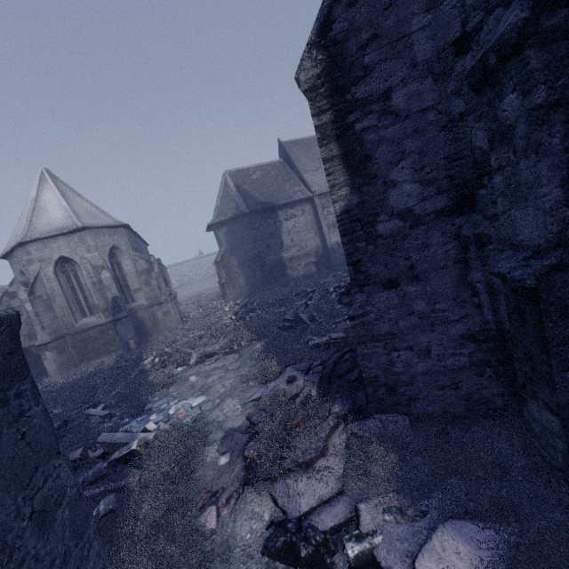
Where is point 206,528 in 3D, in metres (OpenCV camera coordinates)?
(-0.96, 3.00, 3.50)

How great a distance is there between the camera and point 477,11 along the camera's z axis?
2.51 meters

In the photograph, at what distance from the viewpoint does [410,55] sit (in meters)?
3.01

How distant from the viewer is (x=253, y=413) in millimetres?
5859

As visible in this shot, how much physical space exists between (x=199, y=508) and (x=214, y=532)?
54 cm

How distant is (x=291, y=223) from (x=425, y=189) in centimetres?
2209

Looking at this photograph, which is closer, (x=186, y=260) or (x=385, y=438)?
(x=385, y=438)

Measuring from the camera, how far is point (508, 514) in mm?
2391

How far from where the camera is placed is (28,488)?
8.09ft

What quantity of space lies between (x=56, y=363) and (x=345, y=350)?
15.7 meters

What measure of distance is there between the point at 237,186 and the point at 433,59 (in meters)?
23.8

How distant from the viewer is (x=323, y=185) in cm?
2533

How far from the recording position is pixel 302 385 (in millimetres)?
5516

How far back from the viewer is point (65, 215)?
1587cm

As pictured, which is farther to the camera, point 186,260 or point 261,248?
point 186,260

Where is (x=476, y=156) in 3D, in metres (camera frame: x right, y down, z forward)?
(1.95, -1.30, 2.90)

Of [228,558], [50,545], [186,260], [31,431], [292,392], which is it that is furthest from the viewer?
[186,260]

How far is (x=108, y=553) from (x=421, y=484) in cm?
344

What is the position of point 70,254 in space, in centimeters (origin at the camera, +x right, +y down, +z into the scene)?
(-1161, -162, 1545)

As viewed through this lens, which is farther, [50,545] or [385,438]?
[385,438]

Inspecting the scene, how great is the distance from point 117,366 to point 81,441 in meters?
7.07

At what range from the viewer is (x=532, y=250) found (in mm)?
2477

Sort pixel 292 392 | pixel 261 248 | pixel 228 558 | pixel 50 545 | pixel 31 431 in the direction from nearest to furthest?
1. pixel 50 545
2. pixel 31 431
3. pixel 228 558
4. pixel 292 392
5. pixel 261 248
